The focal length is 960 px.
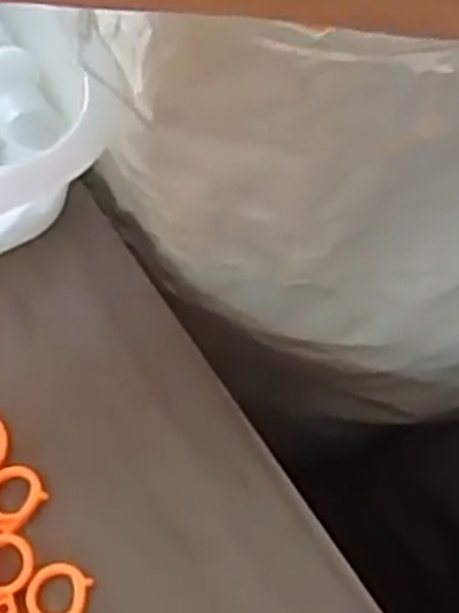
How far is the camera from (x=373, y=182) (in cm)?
43.8

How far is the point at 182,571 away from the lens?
0.409 m

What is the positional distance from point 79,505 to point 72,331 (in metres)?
0.086

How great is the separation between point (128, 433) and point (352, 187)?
15.1cm

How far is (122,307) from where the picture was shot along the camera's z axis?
0.474 m

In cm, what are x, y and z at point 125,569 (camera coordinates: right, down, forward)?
(-4.3, 10.9, 41.0)

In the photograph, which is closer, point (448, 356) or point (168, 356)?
point (168, 356)

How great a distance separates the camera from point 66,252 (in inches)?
19.19

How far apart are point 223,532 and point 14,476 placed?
0.311 feet

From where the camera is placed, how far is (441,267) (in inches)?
19.41

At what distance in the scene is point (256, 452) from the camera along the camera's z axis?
0.432 m

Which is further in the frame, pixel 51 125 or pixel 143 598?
pixel 51 125

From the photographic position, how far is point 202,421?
0.439 metres

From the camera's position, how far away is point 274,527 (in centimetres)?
41.5

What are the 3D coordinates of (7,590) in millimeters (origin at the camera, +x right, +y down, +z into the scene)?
(-89, 114, 403)

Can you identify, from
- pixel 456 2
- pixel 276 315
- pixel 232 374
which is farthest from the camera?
pixel 232 374

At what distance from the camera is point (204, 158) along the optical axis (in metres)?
0.421

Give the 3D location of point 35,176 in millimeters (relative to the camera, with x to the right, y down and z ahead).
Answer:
(-83, -56, 412)

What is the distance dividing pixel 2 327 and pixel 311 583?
0.188 metres

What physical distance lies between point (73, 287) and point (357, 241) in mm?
142

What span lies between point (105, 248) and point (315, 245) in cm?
11.0

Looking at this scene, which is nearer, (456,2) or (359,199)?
(456,2)

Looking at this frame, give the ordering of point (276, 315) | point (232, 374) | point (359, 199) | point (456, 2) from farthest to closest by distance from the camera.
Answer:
point (232, 374) > point (276, 315) > point (359, 199) > point (456, 2)
